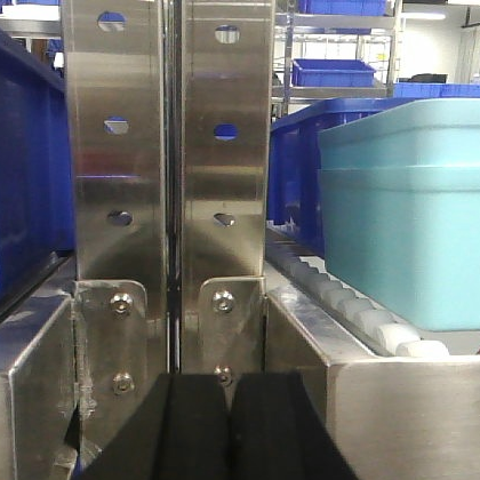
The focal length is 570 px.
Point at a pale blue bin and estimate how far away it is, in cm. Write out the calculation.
Location: (458, 202)
Edge pixels: (458, 100), (458, 329)
Span in pixels = 329 - 100 = 229 px
Physical span: about 13.1 cm
Distance from the camera = focal length * physical span / span in pixels = 570 * 13.1 / 229 = 32.6 cm
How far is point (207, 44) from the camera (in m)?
0.273
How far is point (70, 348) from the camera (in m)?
0.301
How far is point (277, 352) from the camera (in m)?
0.296
